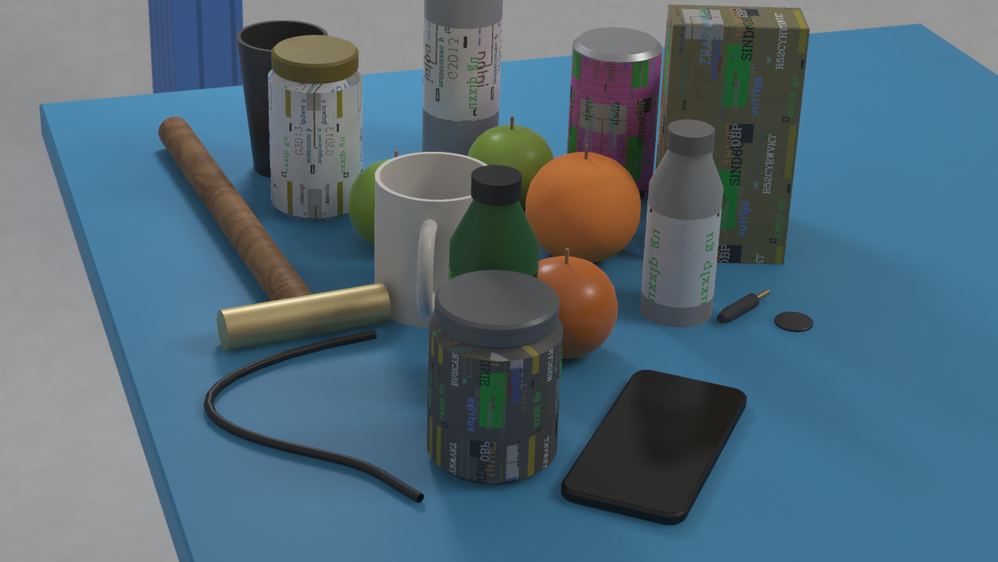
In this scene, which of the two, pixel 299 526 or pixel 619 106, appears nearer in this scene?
pixel 299 526

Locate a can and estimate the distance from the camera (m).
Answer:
(616, 98), 1.415 m

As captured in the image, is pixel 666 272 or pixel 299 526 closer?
pixel 299 526

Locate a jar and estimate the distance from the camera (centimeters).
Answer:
[494,376], 108.1 centimeters

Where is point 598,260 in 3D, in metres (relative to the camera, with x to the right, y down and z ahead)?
(0.070, -0.014, 1.362)

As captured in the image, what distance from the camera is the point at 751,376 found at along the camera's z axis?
124.2cm

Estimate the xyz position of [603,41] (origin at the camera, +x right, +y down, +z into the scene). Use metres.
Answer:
(0.077, -0.175, 1.427)

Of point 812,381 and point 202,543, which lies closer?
point 202,543

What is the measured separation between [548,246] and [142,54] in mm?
2823

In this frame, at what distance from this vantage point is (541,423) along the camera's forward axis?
1.11 m

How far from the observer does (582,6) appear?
4.39 m

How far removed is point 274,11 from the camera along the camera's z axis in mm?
4294

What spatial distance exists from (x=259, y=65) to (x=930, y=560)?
25.11 inches

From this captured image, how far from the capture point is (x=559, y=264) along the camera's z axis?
1.23 m

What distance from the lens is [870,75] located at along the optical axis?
1.72m

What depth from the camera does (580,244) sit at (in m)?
1.34

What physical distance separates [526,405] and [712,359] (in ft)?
0.68

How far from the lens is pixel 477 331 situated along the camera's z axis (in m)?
1.07

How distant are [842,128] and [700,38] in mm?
343
